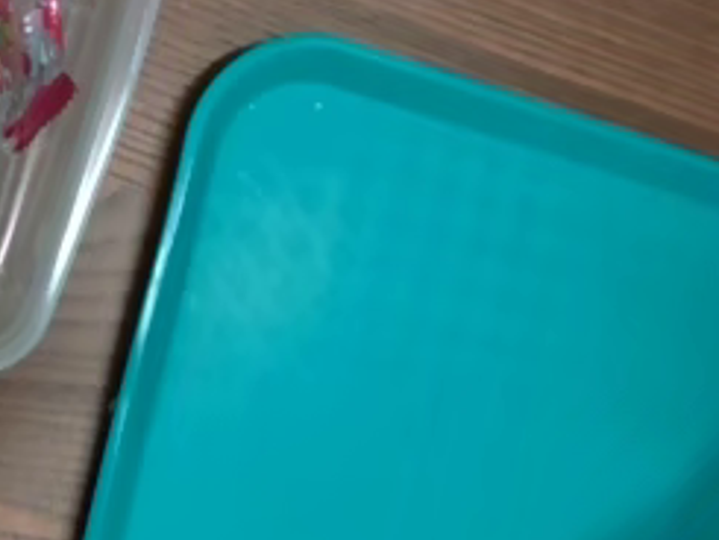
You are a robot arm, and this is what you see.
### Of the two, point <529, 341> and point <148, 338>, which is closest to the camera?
point <148, 338>

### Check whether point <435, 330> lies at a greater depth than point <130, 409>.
yep

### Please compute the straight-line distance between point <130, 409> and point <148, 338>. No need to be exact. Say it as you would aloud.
twenty-six millimetres

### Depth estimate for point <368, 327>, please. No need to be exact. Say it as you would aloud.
three hundred seventy-five millimetres

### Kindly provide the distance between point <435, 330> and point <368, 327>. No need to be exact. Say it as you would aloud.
twenty-nine millimetres

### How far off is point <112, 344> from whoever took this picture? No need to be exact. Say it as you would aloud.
three hundred thirty-seven millimetres

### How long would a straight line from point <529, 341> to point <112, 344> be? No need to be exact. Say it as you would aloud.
one hundred sixty-nine millimetres

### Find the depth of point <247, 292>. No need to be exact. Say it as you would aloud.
three hundred fifty-five millimetres

